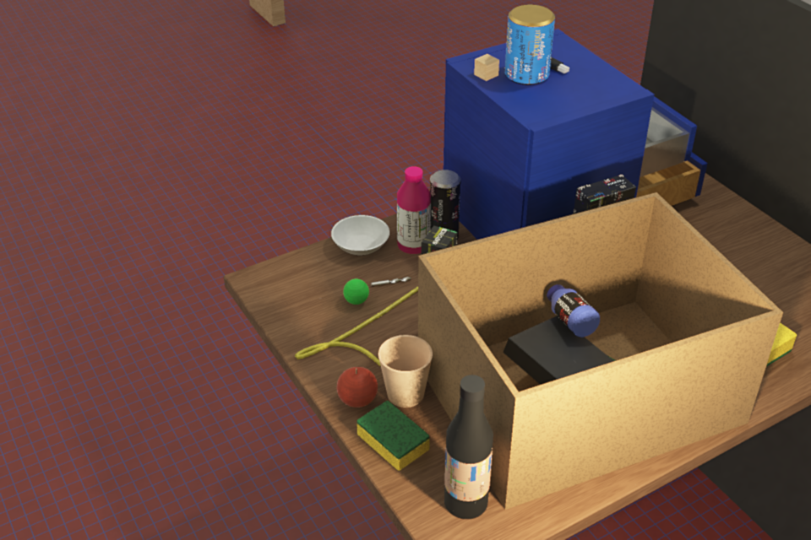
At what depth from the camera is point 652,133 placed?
1.860 meters

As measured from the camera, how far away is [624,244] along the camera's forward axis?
62.70 inches

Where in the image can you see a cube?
[487,67]

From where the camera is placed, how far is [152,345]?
2.667 m

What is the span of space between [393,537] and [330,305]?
0.737 meters

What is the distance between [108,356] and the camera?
263.6 cm

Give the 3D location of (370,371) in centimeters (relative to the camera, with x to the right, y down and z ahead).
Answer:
(-5.2, 15.2, 150.8)

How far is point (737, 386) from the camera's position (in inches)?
55.71

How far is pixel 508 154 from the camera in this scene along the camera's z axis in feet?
5.354

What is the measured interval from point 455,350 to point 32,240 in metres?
2.014

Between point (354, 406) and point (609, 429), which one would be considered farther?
point (354, 406)

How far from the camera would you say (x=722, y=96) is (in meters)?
1.880

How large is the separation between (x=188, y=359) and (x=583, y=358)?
4.661 feet

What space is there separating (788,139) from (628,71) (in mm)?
2091

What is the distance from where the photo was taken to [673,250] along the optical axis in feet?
5.061

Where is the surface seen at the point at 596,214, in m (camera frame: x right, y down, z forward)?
(0.289, -0.084, 1.526)

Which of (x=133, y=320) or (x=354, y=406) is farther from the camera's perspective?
(x=133, y=320)

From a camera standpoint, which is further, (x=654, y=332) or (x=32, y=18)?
(x=32, y=18)
